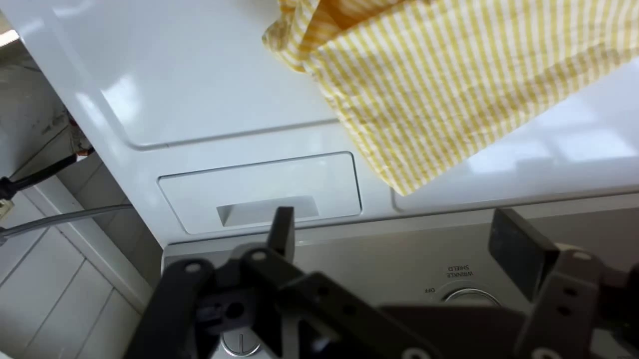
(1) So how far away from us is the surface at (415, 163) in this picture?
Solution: 31 centimetres
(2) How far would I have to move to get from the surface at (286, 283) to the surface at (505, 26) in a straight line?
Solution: 24 centimetres
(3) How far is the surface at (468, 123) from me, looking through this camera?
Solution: 30 centimetres
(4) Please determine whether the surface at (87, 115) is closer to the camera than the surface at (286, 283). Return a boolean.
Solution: false
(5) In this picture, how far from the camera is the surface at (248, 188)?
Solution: 40 centimetres
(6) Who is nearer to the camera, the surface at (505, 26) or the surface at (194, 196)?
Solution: the surface at (505, 26)
